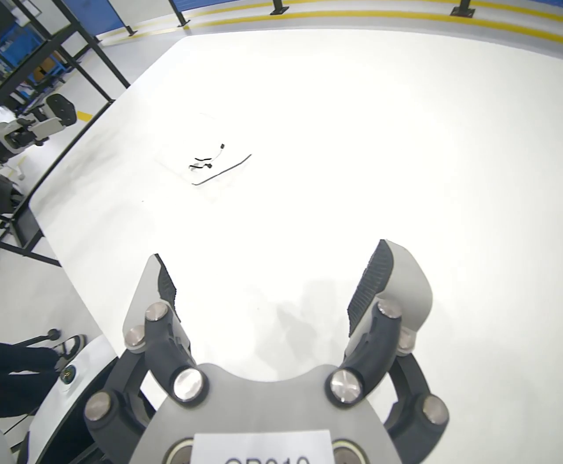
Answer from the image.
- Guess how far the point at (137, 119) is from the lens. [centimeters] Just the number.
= 42.3
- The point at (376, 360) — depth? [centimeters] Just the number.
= 6.4
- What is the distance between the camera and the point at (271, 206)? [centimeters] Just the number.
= 25.2
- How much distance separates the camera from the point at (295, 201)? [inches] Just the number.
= 9.7
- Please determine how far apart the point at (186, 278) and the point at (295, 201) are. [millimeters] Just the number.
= 152
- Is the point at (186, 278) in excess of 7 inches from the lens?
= yes
